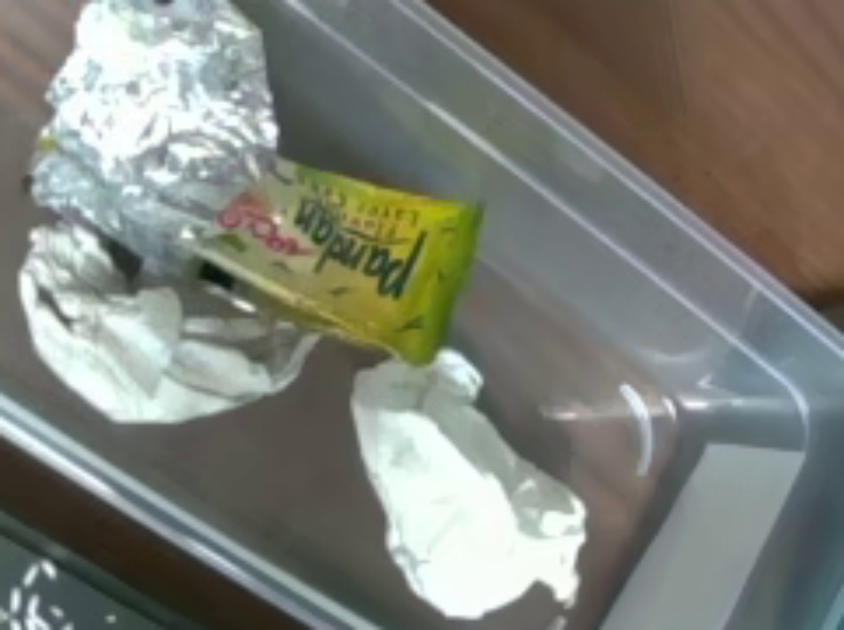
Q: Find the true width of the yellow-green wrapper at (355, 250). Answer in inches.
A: 2.7 inches
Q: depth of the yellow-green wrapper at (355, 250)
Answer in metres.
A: 0.322 metres
